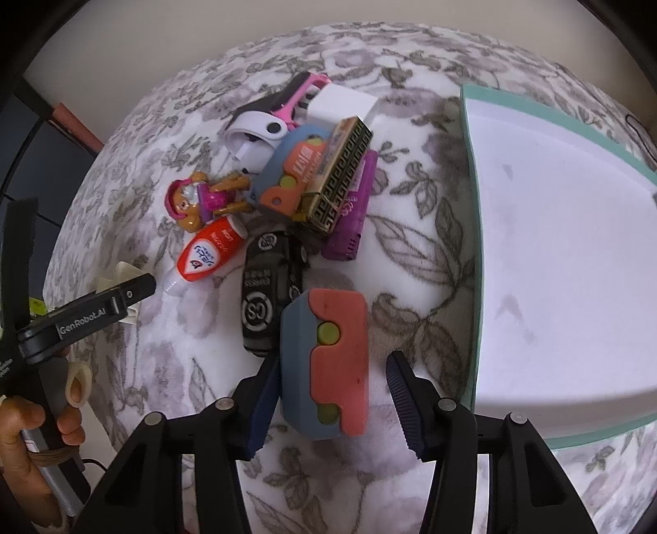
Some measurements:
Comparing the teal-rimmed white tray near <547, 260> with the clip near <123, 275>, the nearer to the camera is the teal-rimmed white tray.
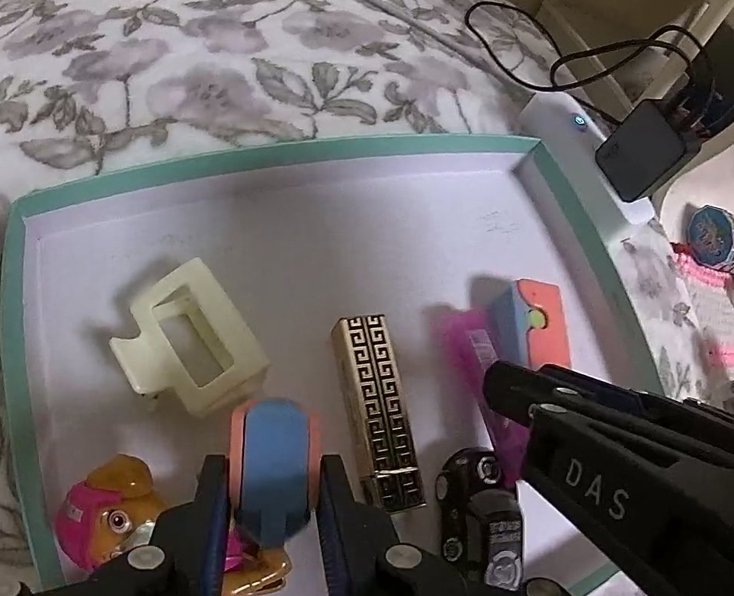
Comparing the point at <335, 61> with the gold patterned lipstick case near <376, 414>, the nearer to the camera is the gold patterned lipstick case near <376, 414>.
